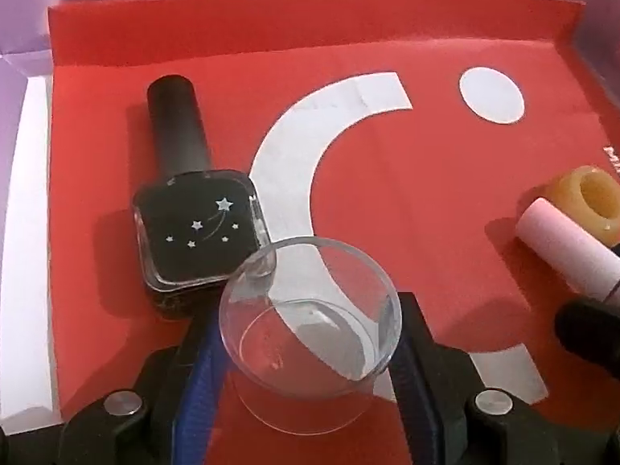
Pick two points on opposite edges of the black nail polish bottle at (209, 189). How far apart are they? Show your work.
Real size ≈ 3.2 cm
Edge pixels: (133, 201), (252, 183)
Apparent size = √((252 − 133)² + (201 − 183)²) = 120 px
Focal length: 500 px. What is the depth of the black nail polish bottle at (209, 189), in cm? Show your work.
Distance from the camera = focal length × real size ÷ apparent size = 500 × 3.2 ÷ 120 = 13.3 cm
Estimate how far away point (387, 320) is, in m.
0.098
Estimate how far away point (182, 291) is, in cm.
11.6
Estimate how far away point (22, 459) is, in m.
0.062
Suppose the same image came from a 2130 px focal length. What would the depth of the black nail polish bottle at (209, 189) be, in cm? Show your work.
Distance from the camera = focal length × real size ÷ apparent size = 2130 × 3.2 ÷ 120 = 56.8 cm
